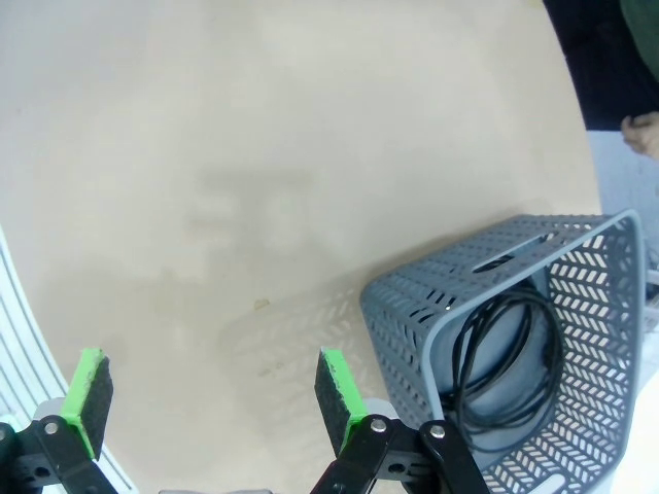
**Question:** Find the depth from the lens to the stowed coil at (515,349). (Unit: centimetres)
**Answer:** 32.0cm

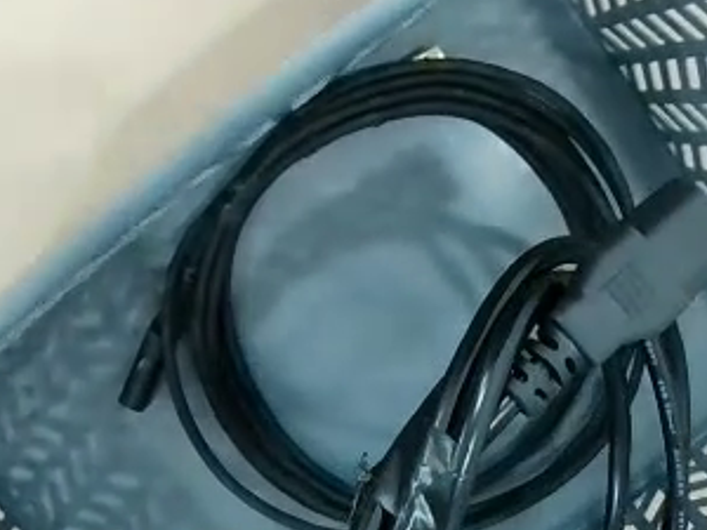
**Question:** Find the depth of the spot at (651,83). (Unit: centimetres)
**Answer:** 27.2cm

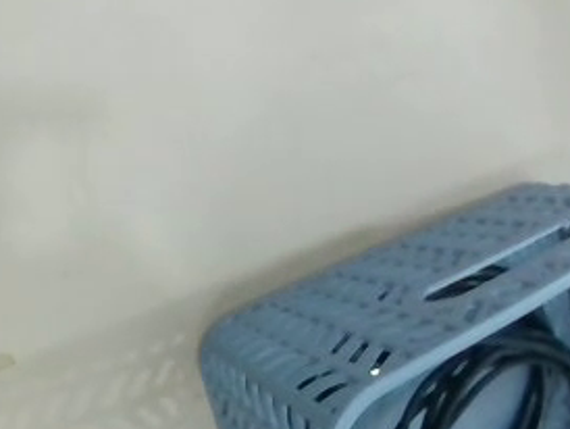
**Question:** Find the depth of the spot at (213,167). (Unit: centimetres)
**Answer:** 28.6cm

